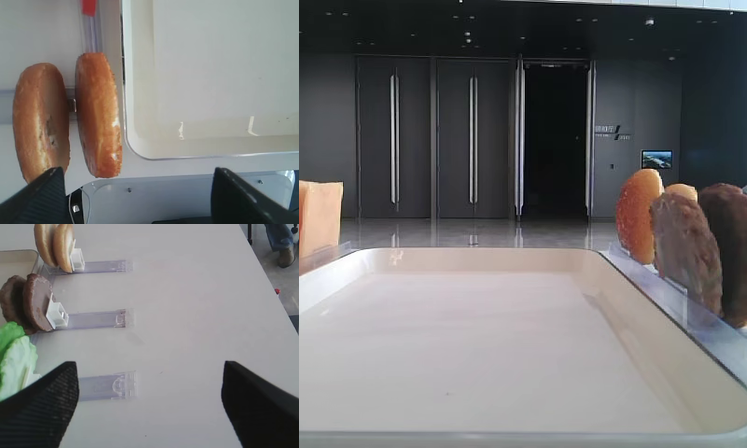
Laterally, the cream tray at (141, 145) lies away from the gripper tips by 6 millimeters to the right.
